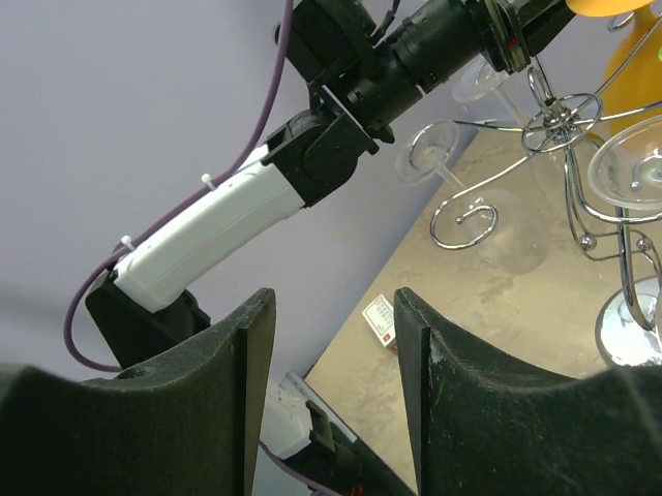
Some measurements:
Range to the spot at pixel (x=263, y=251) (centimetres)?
About 80.5 cm.
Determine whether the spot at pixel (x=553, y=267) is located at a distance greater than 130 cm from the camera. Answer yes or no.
No.
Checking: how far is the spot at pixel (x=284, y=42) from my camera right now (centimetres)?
About 29.7 cm.
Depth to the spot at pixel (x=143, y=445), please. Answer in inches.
About 2.2 in.
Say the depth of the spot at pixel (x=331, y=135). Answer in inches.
About 12.9 in.
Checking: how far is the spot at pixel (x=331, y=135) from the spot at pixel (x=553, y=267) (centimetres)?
About 44.2 cm.
